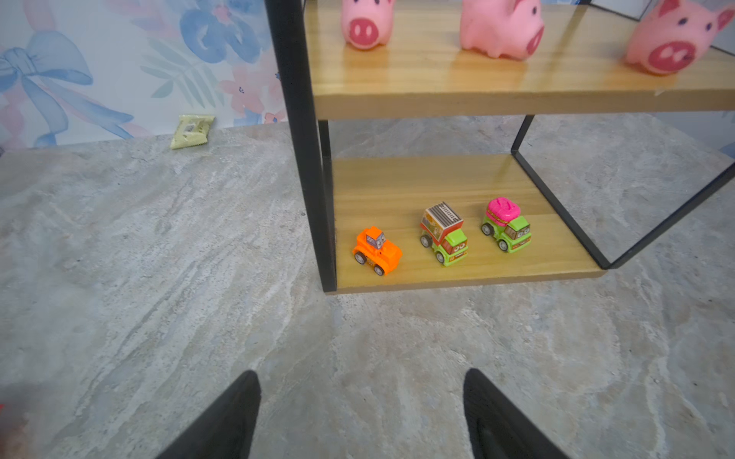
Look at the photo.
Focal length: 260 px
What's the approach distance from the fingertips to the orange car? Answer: 0.15 m
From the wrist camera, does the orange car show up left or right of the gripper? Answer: Right
